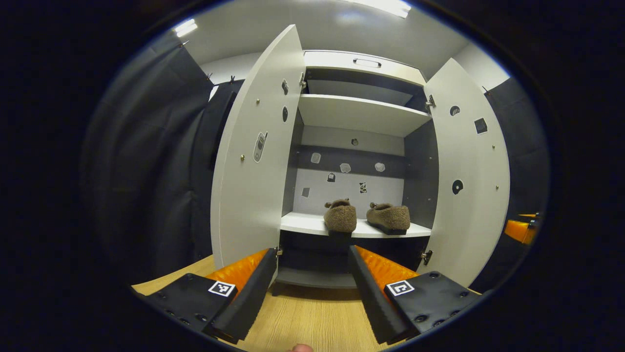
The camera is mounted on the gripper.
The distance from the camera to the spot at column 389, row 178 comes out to 71.3 cm.
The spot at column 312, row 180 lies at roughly 75.2 cm from the camera.
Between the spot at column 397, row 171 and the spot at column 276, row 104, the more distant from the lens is the spot at column 397, row 171.
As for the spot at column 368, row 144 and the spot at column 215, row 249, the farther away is the spot at column 368, row 144.
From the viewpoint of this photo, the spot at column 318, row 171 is 75.1 cm away.
